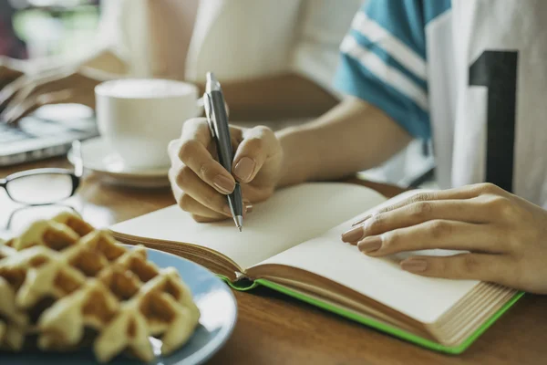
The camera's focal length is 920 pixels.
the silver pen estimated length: 12.7 centimetres
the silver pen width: 1.3 centimetres
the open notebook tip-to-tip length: 26.5 centimetres
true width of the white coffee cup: 8.6 centimetres
